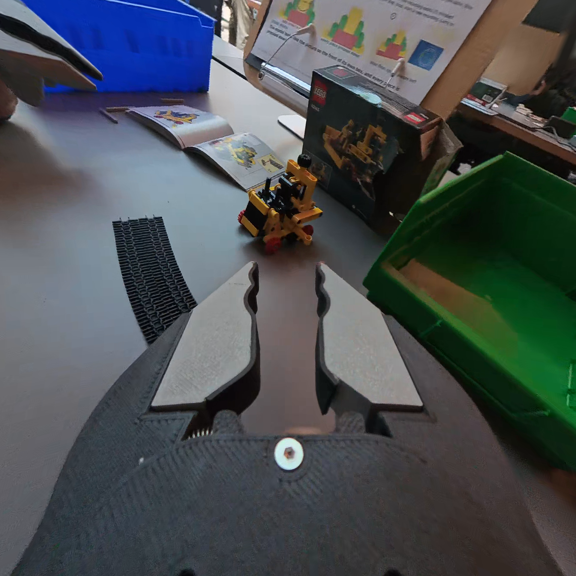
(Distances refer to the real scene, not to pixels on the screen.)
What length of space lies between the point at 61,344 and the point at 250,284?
140 millimetres

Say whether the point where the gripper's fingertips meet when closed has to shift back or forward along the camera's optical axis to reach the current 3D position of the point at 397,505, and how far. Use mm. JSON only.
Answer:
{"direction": "back", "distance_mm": 110}

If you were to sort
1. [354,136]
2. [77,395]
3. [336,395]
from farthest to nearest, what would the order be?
1. [354,136]
2. [77,395]
3. [336,395]

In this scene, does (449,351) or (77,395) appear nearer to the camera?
(77,395)

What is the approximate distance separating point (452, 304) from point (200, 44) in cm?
56.5

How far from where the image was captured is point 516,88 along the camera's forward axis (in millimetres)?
1171

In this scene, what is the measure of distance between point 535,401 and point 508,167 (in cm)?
31.0

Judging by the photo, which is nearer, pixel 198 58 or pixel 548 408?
pixel 548 408

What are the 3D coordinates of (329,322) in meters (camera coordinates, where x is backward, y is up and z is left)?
(-0.090, -0.013, -0.016)

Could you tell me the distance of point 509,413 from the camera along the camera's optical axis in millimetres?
166

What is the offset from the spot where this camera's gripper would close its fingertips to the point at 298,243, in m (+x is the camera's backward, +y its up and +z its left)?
(-0.116, 0.035, -0.012)

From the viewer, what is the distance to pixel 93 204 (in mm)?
233

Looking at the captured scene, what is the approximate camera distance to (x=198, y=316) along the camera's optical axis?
0.302 ft

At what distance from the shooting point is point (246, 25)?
305.1 centimetres

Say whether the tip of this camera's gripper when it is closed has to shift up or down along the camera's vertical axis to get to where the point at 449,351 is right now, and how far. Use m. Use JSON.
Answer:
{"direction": "down", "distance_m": 0.061}

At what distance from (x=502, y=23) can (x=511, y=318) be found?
0.317m

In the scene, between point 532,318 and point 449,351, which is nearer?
point 449,351

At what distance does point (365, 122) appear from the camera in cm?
25.4

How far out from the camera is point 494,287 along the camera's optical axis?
0.298m

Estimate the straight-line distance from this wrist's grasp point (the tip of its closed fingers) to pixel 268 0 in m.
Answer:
0.476

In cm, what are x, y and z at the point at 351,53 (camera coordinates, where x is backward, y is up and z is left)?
(-32.7, 31.7, -8.6)

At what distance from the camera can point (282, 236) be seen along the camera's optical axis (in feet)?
0.824

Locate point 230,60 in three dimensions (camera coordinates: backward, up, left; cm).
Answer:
(-66.0, 62.1, 15.8)

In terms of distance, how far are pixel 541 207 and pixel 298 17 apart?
42.6cm

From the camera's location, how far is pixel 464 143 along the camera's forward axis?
1.434 m

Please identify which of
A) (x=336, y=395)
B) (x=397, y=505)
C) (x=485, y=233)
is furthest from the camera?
(x=485, y=233)

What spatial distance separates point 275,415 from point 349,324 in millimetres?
103
